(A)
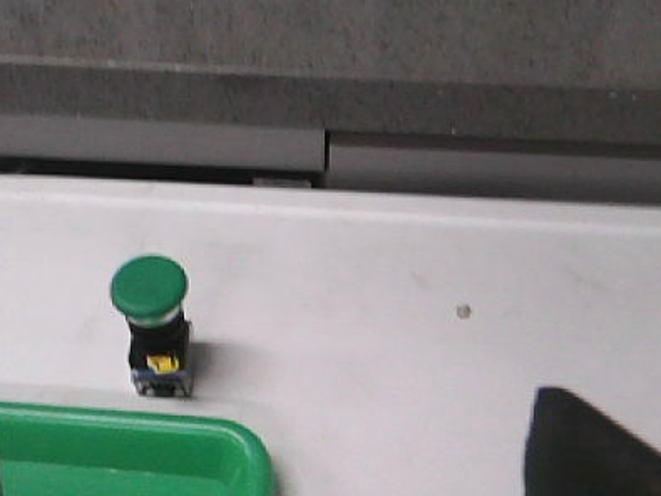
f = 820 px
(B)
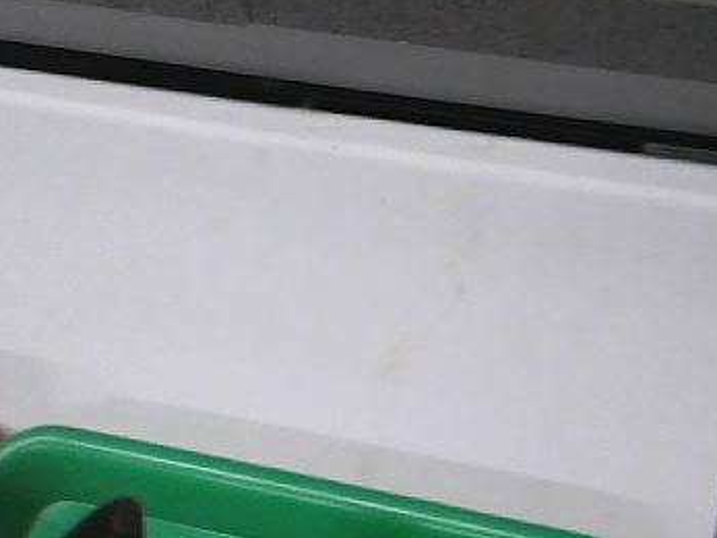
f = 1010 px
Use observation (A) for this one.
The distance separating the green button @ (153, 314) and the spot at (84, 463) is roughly 9.0 centimetres.
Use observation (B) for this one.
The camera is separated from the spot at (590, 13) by 38.5 centimetres.
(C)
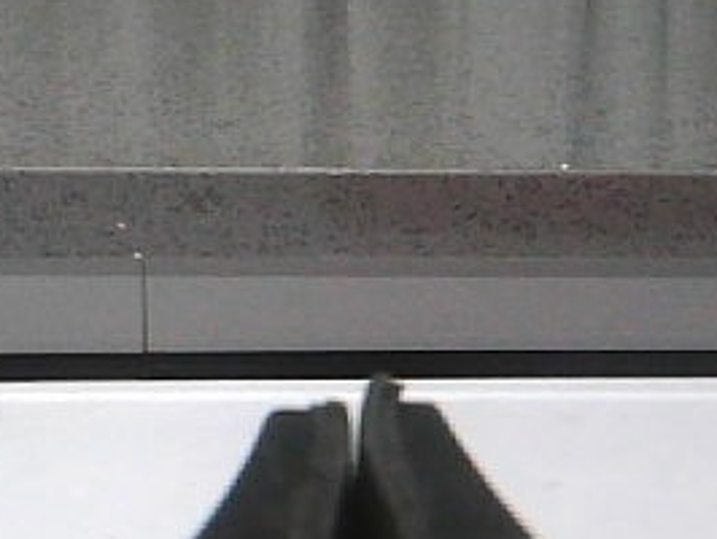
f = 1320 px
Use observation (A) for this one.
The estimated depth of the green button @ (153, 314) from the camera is 38.6 centimetres.
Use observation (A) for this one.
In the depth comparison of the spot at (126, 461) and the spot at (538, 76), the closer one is the spot at (126, 461).
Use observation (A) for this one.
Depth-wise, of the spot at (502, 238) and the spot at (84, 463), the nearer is the spot at (84, 463).
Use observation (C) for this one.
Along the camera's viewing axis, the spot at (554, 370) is 60.1 centimetres out.
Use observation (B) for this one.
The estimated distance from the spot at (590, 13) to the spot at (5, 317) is 27.4 centimetres.
